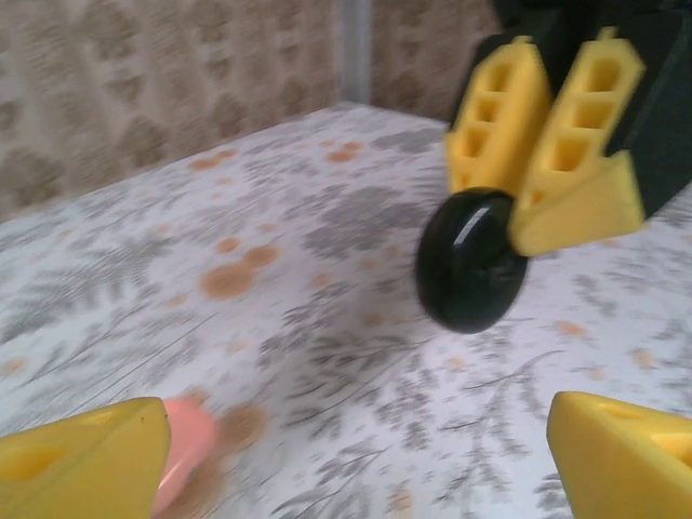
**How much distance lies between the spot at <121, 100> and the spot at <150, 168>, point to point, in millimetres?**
96 mm

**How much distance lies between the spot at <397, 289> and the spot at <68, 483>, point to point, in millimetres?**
293 mm

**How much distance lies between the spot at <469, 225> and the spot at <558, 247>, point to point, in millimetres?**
33 mm

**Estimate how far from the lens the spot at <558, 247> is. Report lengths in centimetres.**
13.3 cm

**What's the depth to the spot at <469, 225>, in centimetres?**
12.3 cm

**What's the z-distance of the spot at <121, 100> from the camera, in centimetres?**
52.6 cm

